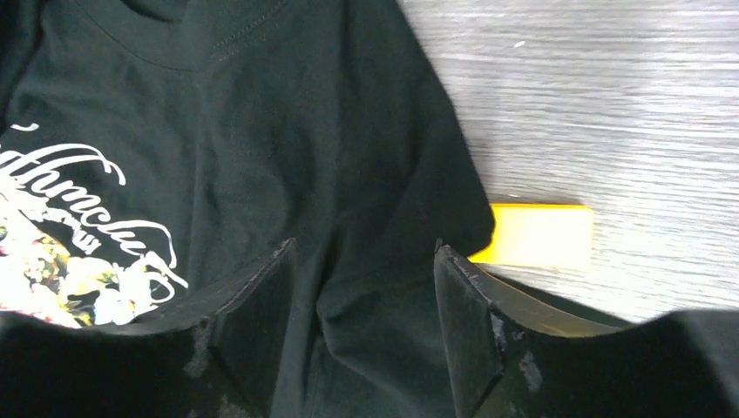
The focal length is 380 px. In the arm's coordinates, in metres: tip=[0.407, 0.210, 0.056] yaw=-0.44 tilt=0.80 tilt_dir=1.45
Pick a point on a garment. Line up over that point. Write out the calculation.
Garment: at (227, 126)
Spot straight below the gripper: (386, 236)
Error right in the image ≈ -0.086 m
Error up in the image ≈ 0.053 m
Image right, in the arm's axes = (cos(yaw), sin(yaw)) = (cos(-0.44), sin(-0.44)) = (0.905, -0.426)
Image up, in the arm's axes = (-sin(yaw), cos(yaw)) = (0.426, 0.905)
Move = error right · image right + error up · image up = -0.086 · (0.905, -0.426) + 0.053 · (0.426, 0.905) = (-0.055, 0.085) m
Target = tip + move = (0.407, 0.210) + (-0.055, 0.085) = (0.352, 0.295) m
Distance to move = √((-0.055)² + 0.085²) = 0.101 m
Lined up already (within 0.02 m)? 0.101 ≥ 0.02, so no
